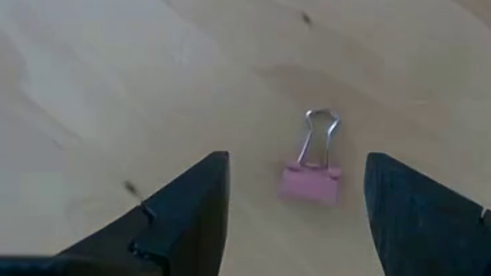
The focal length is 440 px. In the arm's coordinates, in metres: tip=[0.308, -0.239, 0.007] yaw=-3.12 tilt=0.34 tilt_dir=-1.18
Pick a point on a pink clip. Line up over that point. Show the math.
Pink clip: at (311, 179)
Spot straight below the gripper: (301, 162)
Gap right in the image: about 0.003 m
Gap up in the image: about -0.005 m
Image right, in the arm's axes = (cos(yaw), sin(yaw)) = (cos(-3.12), sin(-3.12)) = (-1.000, -0.022)
Image up, in the arm's axes = (-sin(yaw), cos(yaw)) = (0.022, -1.000)
Move = gap right * image right + gap up * image up = 0.003 * (-1.000, -0.022) + (-0.005) * (0.022, -1.000) = (-0.003, 0.005) m
Goal = tip + move = (0.308, -0.239) + (-0.003, 0.005) = (0.305, -0.234) m
Distance to move = sqrt((-0.003)^2 + 0.005^2) = 0.006 m
Already lined up (within 0.02 m)? 0.006 < 0.02, so yes
